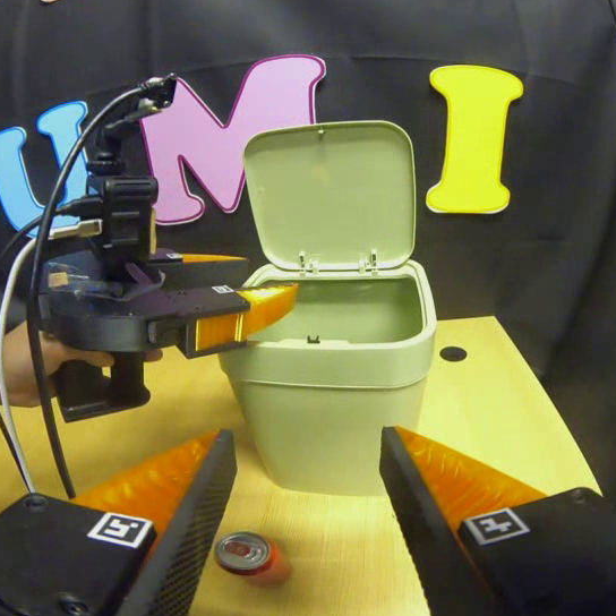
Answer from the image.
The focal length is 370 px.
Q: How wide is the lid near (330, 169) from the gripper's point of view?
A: Around 18.7 centimetres.
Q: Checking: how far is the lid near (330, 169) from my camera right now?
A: Around 37.9 centimetres.
